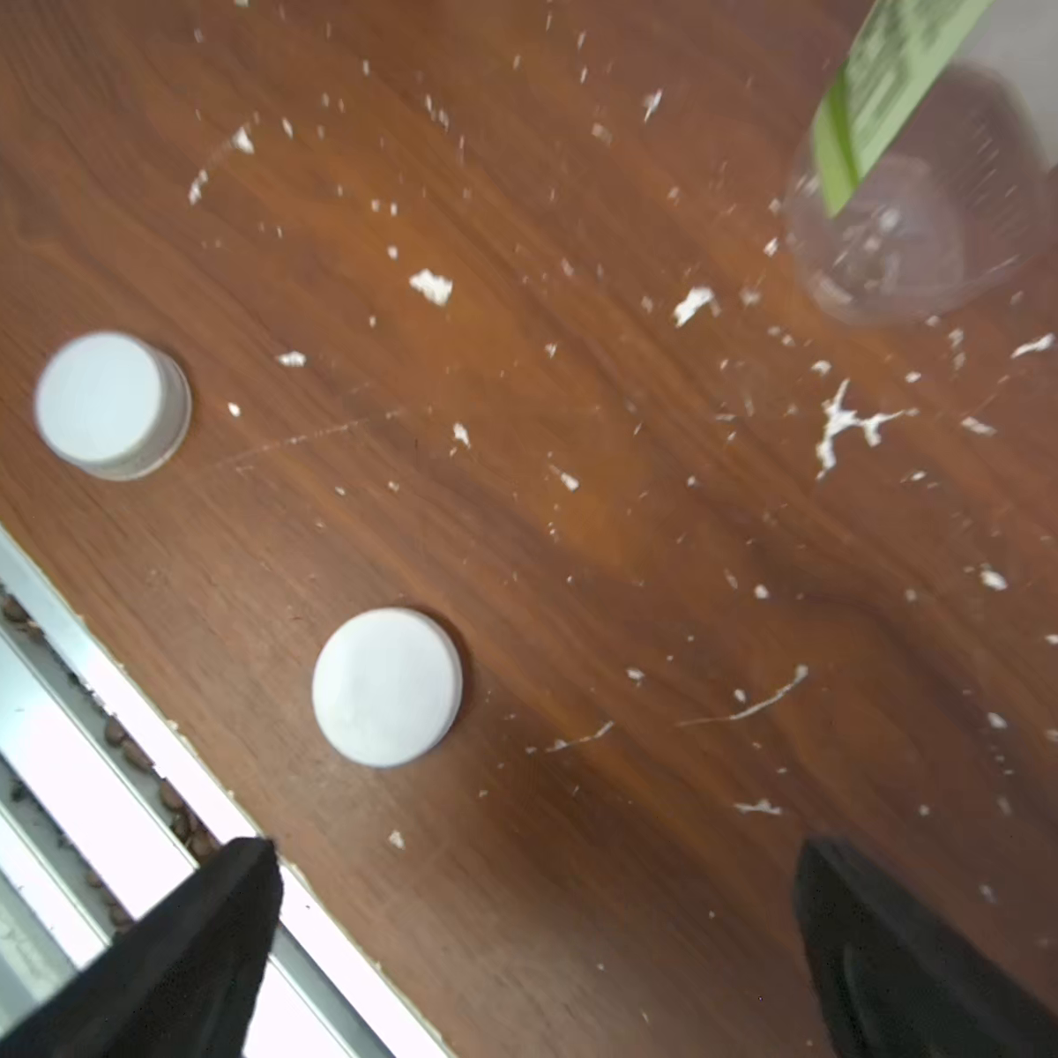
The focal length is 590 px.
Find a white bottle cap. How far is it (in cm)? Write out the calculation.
Pixel: (386, 674)
Endpoints: (313, 682), (460, 693)
Size in pixels = sqrt((460 - 313)^2 + (693 - 682)^2) = 147 px
Real size: about 4.2 cm
Distance from the camera = focal length * real size / size in pixels = 590 * 4.2 / 147 = 16.9 cm
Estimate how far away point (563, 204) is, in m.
0.206
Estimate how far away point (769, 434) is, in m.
0.190
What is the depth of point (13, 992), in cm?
16.3
